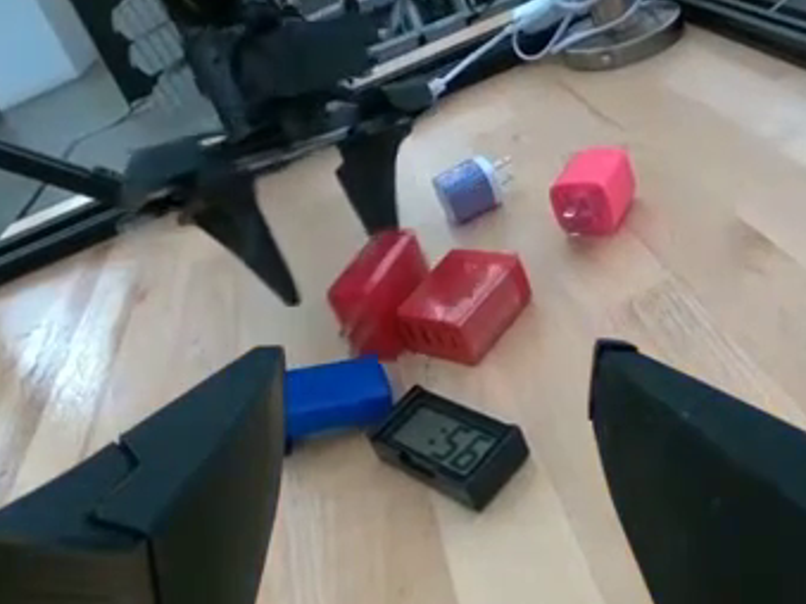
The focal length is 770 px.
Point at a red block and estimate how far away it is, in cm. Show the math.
Pixel: (467, 300)
Edges: (423, 352), (509, 254)
Span in the image = sqrt((509 - 423)**2 + (352 - 254)**2) = 130 px
Physical span ~ 6.6 cm
Distance from the camera = focal length * physical span / span in the image = 770 * 6.6 / 130 = 39.1 cm
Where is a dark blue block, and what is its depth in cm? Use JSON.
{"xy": [336, 393], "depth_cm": 35.5}
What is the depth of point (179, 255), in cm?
62.6
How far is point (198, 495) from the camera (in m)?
0.068
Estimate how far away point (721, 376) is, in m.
0.304
